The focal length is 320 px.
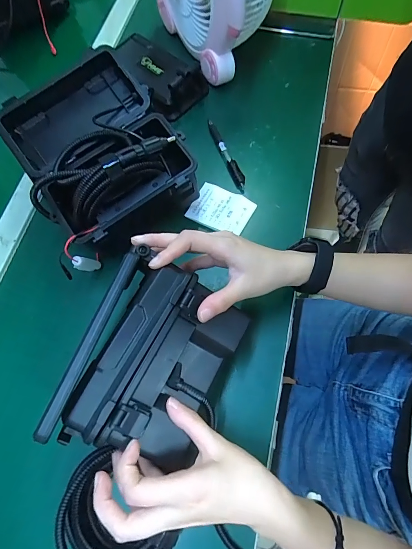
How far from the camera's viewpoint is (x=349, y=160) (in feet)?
2.083

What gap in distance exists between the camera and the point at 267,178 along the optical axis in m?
0.491

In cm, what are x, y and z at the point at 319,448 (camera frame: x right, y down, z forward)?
(17.0, 26.2, 45.0)

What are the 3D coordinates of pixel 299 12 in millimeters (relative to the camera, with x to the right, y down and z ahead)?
(174, -480, 601)

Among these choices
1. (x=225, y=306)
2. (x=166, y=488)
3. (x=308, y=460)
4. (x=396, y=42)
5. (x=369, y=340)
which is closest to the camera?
(x=166, y=488)

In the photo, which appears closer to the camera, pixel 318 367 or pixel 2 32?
pixel 318 367

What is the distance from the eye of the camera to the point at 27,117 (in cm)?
44.9

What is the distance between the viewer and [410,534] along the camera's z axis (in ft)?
1.212

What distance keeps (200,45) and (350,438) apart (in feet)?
2.184

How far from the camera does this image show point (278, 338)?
402 mm

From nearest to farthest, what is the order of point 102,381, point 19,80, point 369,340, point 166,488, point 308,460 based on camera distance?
1. point 166,488
2. point 102,381
3. point 369,340
4. point 308,460
5. point 19,80

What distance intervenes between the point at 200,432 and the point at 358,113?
129.7 centimetres

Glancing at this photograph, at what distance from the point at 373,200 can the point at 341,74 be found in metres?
0.579

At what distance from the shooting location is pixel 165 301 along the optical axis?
0.986 feet

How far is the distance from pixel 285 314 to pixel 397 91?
1.205 feet

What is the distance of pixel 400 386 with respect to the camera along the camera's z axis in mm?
398

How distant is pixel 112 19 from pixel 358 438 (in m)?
0.940

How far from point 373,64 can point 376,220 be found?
531 mm

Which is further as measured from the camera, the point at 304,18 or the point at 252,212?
the point at 304,18

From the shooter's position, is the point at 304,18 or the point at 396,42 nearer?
the point at 304,18

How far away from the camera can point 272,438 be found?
35.4 centimetres

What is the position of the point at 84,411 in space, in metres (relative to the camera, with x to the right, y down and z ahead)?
(-0.099, 0.114, 0.261)

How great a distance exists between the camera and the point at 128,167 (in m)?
0.356
